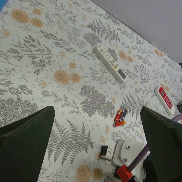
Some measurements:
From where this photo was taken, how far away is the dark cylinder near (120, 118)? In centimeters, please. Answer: 44.5 centimeters
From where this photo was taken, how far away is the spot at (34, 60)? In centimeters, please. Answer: 36.1 centimeters
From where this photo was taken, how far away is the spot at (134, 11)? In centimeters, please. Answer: 63.4 centimeters
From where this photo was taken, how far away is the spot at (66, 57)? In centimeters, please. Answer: 41.5 centimeters
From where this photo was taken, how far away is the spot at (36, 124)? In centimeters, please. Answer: 11.2 centimeters
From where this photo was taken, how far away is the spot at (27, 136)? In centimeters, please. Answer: 9.7 centimeters
